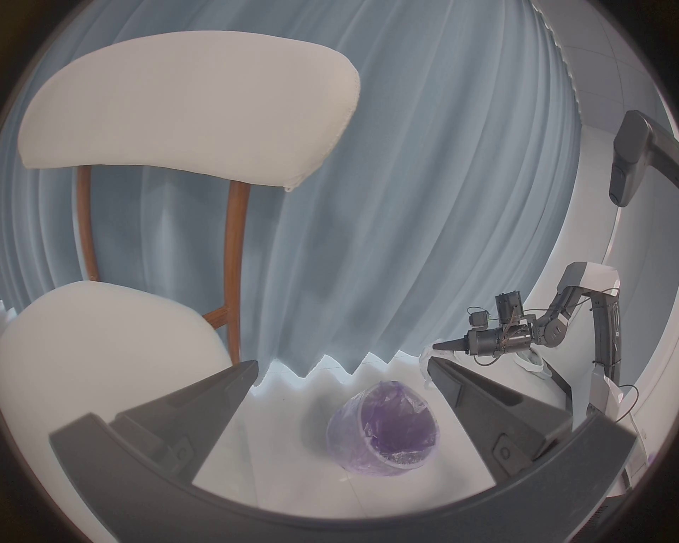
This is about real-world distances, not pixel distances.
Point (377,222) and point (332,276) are 18.6 cm apart.
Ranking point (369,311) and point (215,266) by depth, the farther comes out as point (369,311).
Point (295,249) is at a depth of 41.4 cm.
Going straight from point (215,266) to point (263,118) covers 33.8 cm.
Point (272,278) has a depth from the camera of 39.4 cm.
